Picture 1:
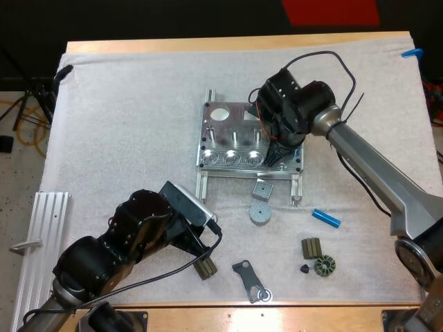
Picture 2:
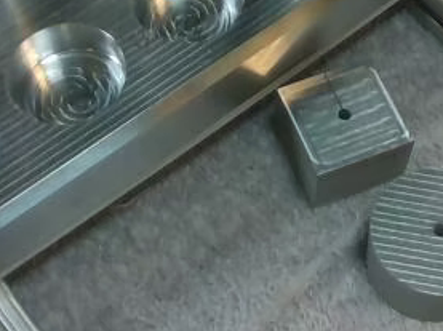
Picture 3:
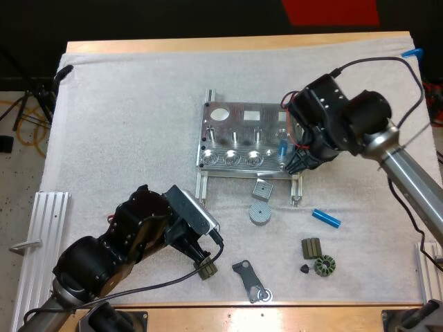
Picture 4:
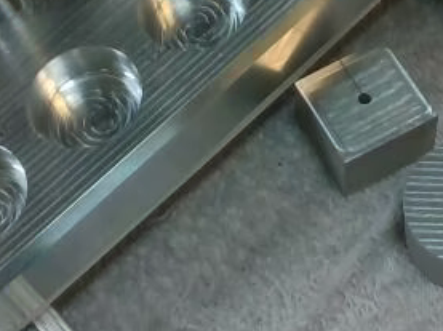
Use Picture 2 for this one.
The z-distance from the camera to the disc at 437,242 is 13 inches.
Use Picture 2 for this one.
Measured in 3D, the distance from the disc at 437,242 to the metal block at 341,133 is 2 inches.
